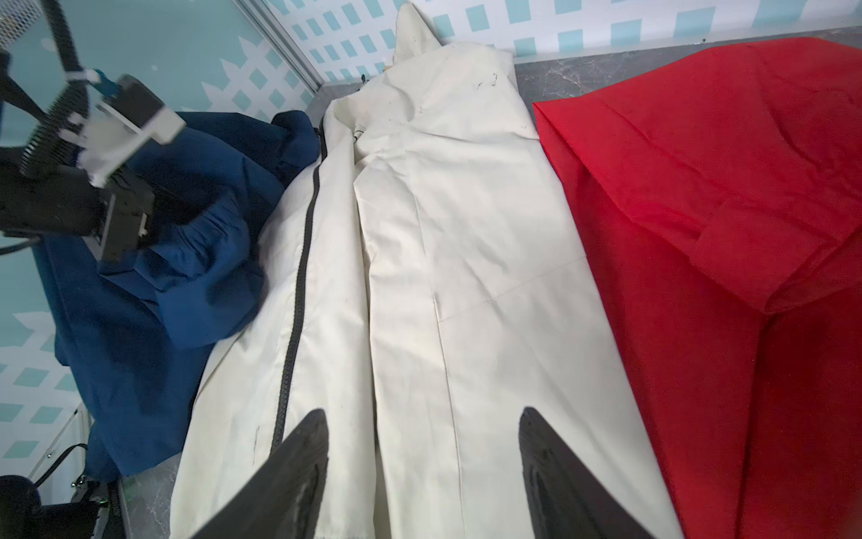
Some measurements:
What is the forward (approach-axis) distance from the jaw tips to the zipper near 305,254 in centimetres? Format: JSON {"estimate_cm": 22.0}
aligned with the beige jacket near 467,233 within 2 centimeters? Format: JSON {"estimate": false}
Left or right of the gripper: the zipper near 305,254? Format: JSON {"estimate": "left"}
